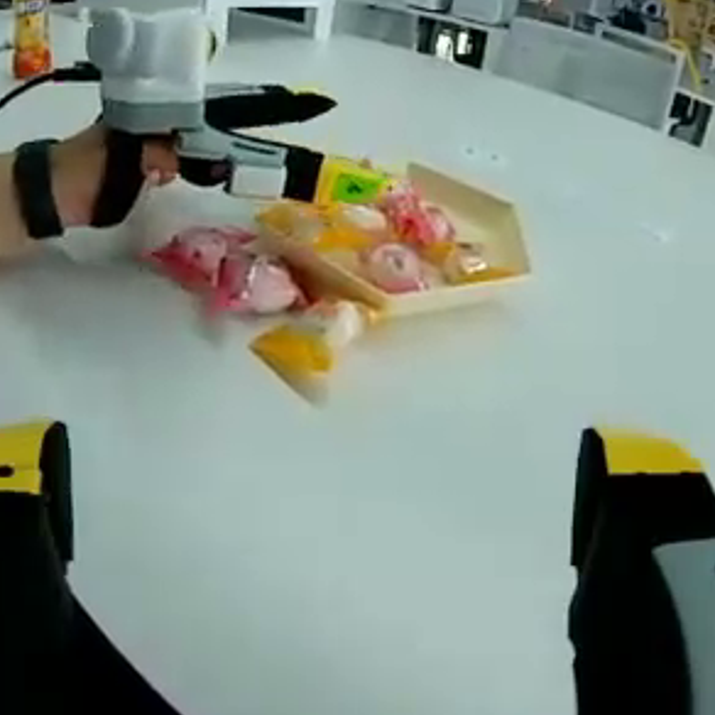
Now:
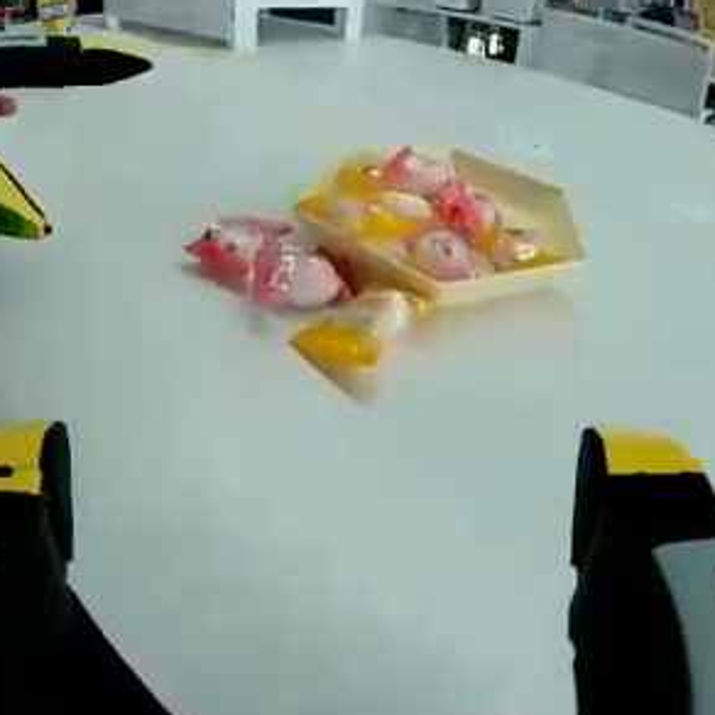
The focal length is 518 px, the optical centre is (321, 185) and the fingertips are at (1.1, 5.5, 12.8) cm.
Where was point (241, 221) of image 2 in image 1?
[206, 229]
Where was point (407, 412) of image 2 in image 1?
[358, 419]
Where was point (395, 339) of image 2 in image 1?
[346, 348]
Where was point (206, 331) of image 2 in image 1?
[173, 335]
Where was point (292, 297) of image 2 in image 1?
[252, 304]
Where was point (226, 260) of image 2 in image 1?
[192, 267]
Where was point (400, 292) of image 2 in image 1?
[351, 302]
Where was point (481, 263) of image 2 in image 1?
[431, 274]
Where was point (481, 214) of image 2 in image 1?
[434, 227]
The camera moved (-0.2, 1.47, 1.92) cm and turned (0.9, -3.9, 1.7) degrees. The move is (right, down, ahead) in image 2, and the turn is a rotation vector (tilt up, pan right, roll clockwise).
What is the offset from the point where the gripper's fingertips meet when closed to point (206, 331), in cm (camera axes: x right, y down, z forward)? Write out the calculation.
In image 1: (173, 335)
Lens distortion: too large to triangulate
Depth by eye ≈ 26.9 cm
Right of the camera ≈ -6.2 cm
Down from the camera ≈ 8.0 cm
Offset = (right, down, depth) - fingertips = (-6.2, 8.0, 26.9) - (1.1, 5.5, 12.8) = (-7.3, 2.5, 14.1) cm
Between the fingers? no
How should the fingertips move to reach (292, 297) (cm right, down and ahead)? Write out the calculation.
In image 1: (252, 304)
Lens distortion: too large to triangulate
Depth by eye ≈ 27.8 cm
Right of the camera = (x - centre x) * depth / focal length = (292 - 321) * 27.8 / 518 = -1.6 cm
Down from the camera = (y - centre y) * depth / focal length = (297 - 185) * 27.8 / 518 = 6.0 cm
Offset = (right, down, depth) - fingertips = (-1.6, 6.0, 27.8) - (1.1, 5.5, 12.8) = (-2.7, 0.5, 15.0) cm
Between the fingers? no
